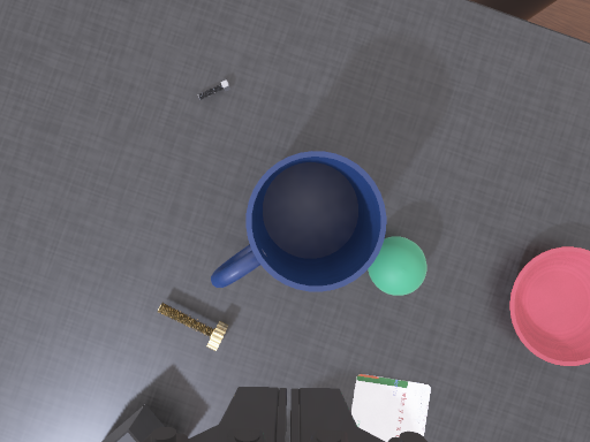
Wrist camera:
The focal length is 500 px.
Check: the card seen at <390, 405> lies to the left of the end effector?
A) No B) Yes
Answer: A
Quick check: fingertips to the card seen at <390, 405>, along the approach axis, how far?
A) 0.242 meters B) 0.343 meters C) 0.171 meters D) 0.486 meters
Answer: A
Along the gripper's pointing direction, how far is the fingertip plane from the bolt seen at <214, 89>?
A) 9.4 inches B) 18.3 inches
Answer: A
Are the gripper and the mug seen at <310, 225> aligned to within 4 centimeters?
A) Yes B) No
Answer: A
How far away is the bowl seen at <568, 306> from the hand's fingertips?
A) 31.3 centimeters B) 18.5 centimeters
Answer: A
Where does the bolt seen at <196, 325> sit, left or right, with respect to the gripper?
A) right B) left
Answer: B
